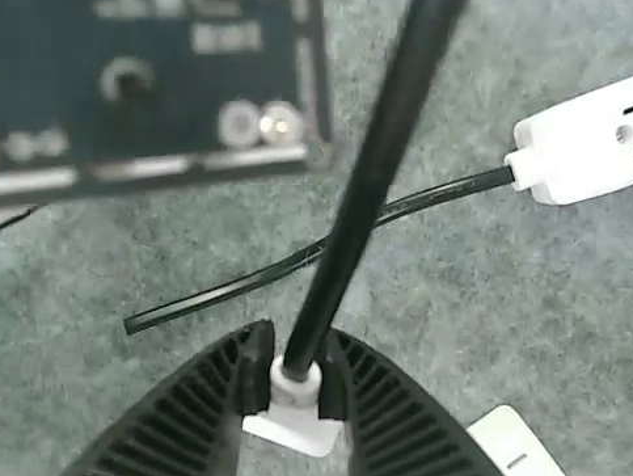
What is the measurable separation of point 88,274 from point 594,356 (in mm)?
170

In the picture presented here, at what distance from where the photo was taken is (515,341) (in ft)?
0.642

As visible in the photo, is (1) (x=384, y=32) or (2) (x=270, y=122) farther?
(1) (x=384, y=32)

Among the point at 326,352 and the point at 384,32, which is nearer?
the point at 326,352

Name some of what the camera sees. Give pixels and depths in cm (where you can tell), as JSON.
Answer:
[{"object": "white socket", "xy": [612, 134], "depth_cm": 17.1}, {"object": "black cord", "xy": [389, 156]}, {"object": "white plug", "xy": [295, 429], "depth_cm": 12.5}, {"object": "thin cable", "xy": [298, 261]}, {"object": "circuit board", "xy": [127, 51], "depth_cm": 5.5}]

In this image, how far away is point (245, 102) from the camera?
59 mm

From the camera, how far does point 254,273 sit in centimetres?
19.3

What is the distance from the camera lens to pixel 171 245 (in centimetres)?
19.4

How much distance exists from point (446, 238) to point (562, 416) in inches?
2.89

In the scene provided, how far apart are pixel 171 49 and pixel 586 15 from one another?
0.567 ft

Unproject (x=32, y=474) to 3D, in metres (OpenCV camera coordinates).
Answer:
(-0.095, 0.079, 0.201)

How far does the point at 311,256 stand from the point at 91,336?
7.7 centimetres

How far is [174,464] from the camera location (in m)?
0.088

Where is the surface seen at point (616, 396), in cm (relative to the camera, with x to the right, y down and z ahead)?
(10.2, 5.4, 19.7)

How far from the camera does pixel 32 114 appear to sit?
0.054 m

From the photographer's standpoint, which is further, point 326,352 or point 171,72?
point 326,352

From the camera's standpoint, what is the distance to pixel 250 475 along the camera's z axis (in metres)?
0.200

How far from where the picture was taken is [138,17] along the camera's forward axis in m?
0.055
